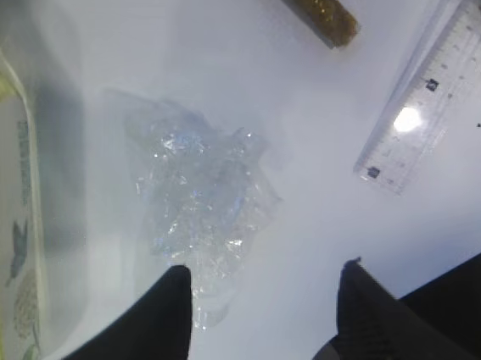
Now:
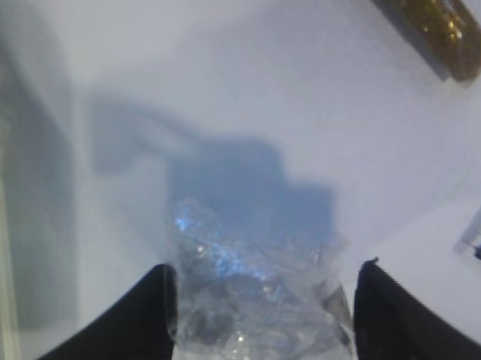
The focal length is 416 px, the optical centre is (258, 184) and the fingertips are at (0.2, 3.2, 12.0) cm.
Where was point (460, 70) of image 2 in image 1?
[335, 38]
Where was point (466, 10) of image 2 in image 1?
out of view
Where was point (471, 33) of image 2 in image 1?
[338, 12]
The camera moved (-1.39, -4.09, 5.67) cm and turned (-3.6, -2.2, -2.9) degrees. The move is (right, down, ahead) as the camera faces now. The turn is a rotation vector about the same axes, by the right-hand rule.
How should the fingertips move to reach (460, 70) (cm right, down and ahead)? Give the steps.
Same point in image 1: (335, 38)
Lens distortion: small
Corrected for the turn = (335, 38) rotated by (3.6, 2.2, 2.9) degrees = (362, 11)
Disparity in x = 362 - 460 = -98 px
Pixels from centre = 362 - 258 = 104 px
Depth = (focal length * move right - pixels from centre * move ahead) / disparity = (416 * (-1.39) - 104 * 5.67) / (-98) = (-578.24 - 589.68) / (-98) = -1167.92 / (-98) = 11.9 cm
Right of the camera = (x - centre x) * depth / focal length = (460 - 258) * 11.9 / 416 = 5.8 cm
Down from the camera = (y - centre y) * depth / focal length = (70 - 184) * 11.9 / 416 = -3.3 cm
Offset = (right, down, depth) - fingertips = (5.8, -3.3, 11.9) - (0.2, 3.2, 12.0) = (5.6, -6.5, -0.1) cm
Would the fingertips close on that exact spot? no
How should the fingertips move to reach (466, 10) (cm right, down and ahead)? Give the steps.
Same point in image 1: out of view, so can't triangulate
Depth: about 11.5 cm
Right of the camera = (x - centre x) * depth / focal length = (466 - 258) * 11.5 / 416 = 5.8 cm
Down from the camera = (y - centre y) * depth / focal length = (10 - 184) * 11.5 / 416 = -4.8 cm
Offset = (right, down, depth) - fingertips = (5.8, -4.8, 11.5) - (0.2, 3.2, 12.0) = (5.6, -8.0, -0.5) cm
Would the fingertips close on that exact spot? no
